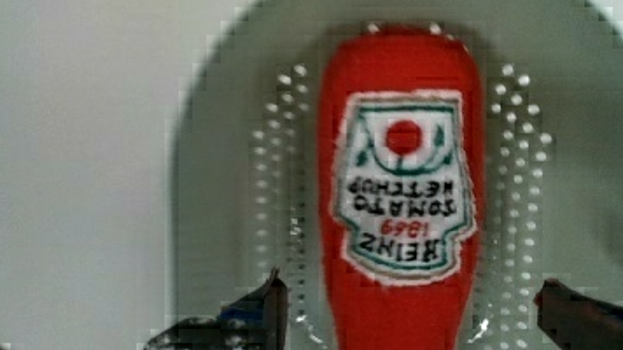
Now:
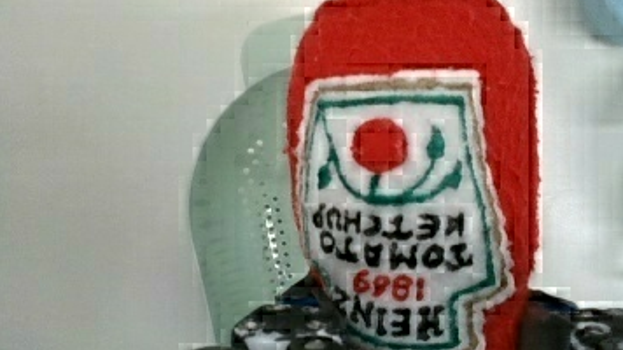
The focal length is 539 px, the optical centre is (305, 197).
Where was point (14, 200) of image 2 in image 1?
out of view
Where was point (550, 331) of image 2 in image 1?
on the gripper
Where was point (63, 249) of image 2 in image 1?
out of view
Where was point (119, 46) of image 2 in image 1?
out of view
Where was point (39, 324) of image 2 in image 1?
out of view
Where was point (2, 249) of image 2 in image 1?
out of view
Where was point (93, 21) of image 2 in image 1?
out of view
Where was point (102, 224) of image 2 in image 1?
out of view
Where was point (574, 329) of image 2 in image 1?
on the gripper
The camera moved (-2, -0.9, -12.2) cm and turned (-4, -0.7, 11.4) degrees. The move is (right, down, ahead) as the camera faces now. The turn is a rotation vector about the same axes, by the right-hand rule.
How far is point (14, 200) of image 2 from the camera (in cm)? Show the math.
In image 1: out of view, so can't triangulate
Estimated depth ≈ 34.7 cm
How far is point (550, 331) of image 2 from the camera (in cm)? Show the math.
In image 1: it moves with the camera, so can't triangulate
Estimated depth ≈ 13.1 cm
